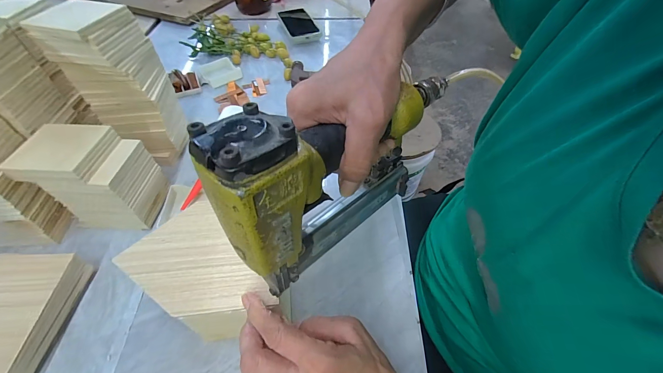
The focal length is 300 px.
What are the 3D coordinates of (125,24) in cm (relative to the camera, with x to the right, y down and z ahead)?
(-24.8, -19.4, 35.9)

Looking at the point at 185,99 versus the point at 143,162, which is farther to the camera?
the point at 185,99

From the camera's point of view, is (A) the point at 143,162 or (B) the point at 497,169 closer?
(B) the point at 497,169

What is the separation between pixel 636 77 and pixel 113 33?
476 millimetres

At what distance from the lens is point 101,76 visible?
0.380m

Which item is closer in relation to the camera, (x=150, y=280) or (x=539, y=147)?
(x=539, y=147)

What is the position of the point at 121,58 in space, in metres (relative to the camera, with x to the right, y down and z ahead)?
(-0.257, -0.157, 0.366)

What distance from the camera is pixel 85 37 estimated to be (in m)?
0.325

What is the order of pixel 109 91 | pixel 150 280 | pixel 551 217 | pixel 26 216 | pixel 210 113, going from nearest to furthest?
1. pixel 551 217
2. pixel 150 280
3. pixel 26 216
4. pixel 109 91
5. pixel 210 113

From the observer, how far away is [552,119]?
0.197 metres

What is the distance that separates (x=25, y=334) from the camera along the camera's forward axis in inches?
10.96

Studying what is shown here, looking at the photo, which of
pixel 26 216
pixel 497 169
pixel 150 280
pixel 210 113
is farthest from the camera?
pixel 210 113

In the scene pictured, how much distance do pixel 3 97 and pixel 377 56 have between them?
0.411 metres

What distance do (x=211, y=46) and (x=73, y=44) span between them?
394mm

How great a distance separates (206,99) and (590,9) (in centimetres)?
58.8

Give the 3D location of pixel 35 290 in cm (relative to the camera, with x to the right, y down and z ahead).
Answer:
(-30.1, 10.6, 30.5)

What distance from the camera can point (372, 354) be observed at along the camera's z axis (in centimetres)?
22.9

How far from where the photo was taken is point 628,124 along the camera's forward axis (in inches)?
6.38

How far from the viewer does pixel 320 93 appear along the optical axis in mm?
185

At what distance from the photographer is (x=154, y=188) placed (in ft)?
1.312

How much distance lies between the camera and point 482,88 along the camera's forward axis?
172.8 centimetres

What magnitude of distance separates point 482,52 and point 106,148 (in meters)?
2.380

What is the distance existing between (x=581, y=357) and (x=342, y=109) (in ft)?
0.659
